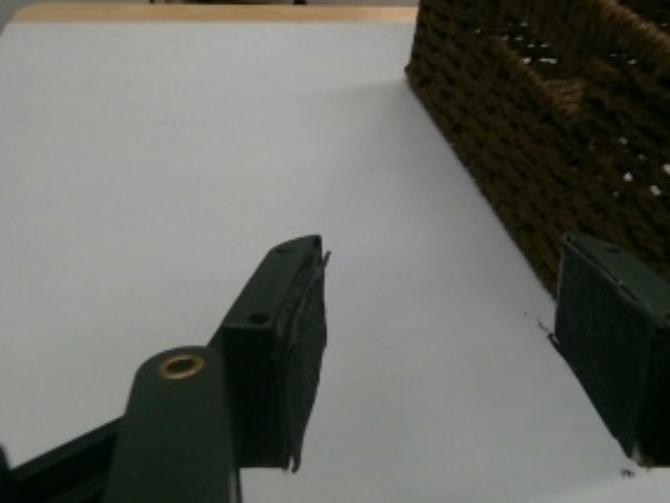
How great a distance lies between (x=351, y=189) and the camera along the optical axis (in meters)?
0.285

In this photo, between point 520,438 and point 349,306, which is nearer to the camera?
point 520,438

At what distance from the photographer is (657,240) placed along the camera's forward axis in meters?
0.176

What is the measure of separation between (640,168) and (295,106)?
8.75 inches

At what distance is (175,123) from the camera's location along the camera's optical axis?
318 millimetres

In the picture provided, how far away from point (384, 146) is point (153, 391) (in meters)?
0.266

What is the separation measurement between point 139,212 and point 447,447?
7.23 inches

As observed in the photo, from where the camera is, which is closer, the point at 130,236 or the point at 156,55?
the point at 130,236

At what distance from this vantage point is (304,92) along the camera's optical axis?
351 millimetres

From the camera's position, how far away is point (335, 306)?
0.753 ft

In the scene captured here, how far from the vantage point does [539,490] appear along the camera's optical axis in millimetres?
177

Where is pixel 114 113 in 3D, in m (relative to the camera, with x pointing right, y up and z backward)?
(-0.132, 0.083, -0.321)

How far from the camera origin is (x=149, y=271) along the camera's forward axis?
239 millimetres

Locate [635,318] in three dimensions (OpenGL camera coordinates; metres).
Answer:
(0.045, -0.010, -0.072)

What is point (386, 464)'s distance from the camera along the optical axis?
18.3cm

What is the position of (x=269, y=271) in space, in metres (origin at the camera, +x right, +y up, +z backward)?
(-0.011, -0.003, -0.088)

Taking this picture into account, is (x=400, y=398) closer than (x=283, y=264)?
No

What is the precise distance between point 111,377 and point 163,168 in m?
0.127

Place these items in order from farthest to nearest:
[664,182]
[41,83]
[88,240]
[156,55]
[156,55] → [41,83] → [88,240] → [664,182]

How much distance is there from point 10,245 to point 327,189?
5.94 inches

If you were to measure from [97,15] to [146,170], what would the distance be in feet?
0.674

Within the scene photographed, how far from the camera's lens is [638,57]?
16.4 centimetres

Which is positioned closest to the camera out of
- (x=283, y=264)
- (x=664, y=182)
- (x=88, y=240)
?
(x=283, y=264)
